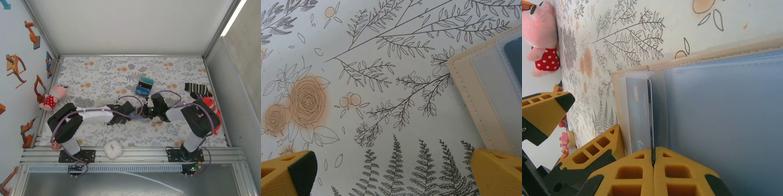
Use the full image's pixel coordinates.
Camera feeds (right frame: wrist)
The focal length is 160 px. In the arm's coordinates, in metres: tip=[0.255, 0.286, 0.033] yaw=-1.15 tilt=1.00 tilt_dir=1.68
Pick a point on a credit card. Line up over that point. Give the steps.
Credit card: pixel (638, 114)
Going straight down, the gripper lands at: (676, 147)
Error right in the picture: about -0.032 m
Error up in the picture: about 0.016 m
Picture right, in the arm's axes = (cos(yaw), sin(yaw)) = (cos(-1.15), sin(-1.15)) = (0.408, -0.913)
Picture up, in the arm's axes = (-sin(yaw), cos(yaw)) = (0.913, 0.408)
Move = error right * picture right + error up * picture up = -0.032 * (0.408, -0.913) + 0.016 * (0.913, 0.408) = (0.002, 0.036) m
Target = tip + move = (0.255, 0.286) + (0.002, 0.036) = (0.257, 0.322) m
Distance to move = sqrt(0.002^2 + 0.036^2) = 0.036 m
Lined up to begin with (within 0.02 m)? 0.036 >= 0.02, so no
